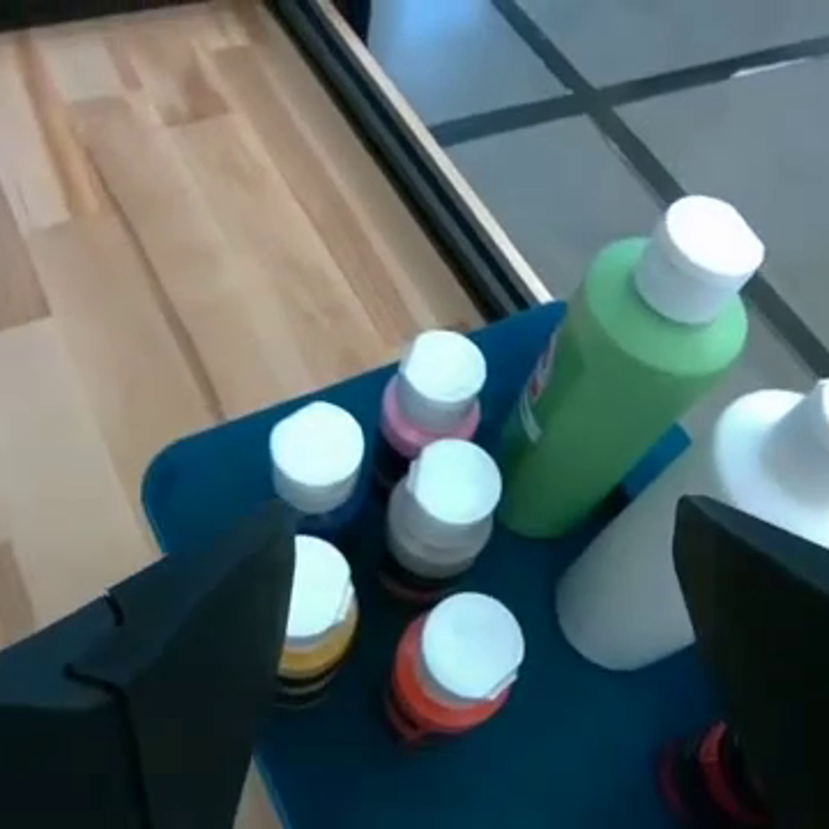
If the camera had to face the tall green bottle @ (620, 381) squarely, which way would it rotate, right or left? -> right
If a level laser beam moves downward across the image from its top, which of the tall green bottle @ (620, 381) or the white bottle @ (639, 576) does it cross first? -> the tall green bottle
